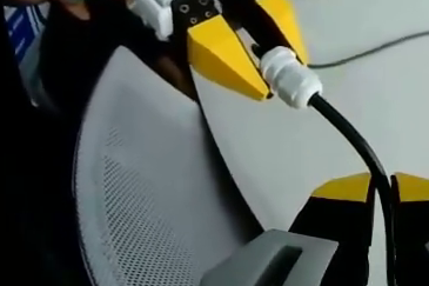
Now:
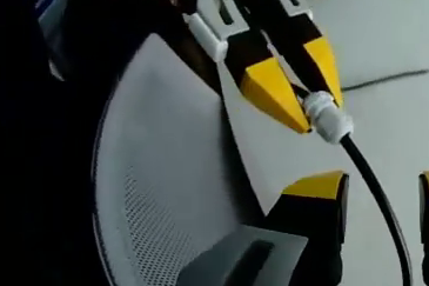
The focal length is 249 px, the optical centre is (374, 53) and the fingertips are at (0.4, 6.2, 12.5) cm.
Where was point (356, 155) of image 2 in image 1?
[335, 116]
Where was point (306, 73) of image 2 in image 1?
[261, 32]
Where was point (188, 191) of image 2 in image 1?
[174, 204]
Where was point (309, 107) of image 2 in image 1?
[267, 67]
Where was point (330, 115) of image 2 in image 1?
[293, 74]
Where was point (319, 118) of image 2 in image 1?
[279, 79]
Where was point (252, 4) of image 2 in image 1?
out of view
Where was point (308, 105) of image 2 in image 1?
[265, 65]
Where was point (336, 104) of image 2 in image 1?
[300, 61]
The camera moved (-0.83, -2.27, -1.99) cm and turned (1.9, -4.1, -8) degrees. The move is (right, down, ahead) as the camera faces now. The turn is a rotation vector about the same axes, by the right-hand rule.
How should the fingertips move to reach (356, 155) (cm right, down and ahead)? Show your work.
Same point in image 1: (335, 116)
Lens distortion: too large to triangulate
Estimated depth ≈ 12.8 cm
Right of the camera ≈ -1.0 cm
Down from the camera ≈ 5.5 cm
From the fingertips = (right, down, depth) - fingertips = (-1.0, 5.5, 12.8) - (0.4, 6.2, 12.5) = (-1.4, -0.7, 0.3) cm
Is that point where the fingertips would close? yes
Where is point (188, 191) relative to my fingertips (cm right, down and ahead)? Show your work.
Same point in image 1: (174, 204)
Lens distortion: too large to triangulate
Estimated depth ≈ 18.3 cm
Right of the camera ≈ -20.3 cm
Down from the camera ≈ 15.0 cm
From the fingertips = (right, down, depth) - fingertips = (-20.3, 15.0, 18.3) - (0.4, 6.2, 12.5) = (-20.7, 8.8, 5.8) cm
Is that point where the fingertips would close? no
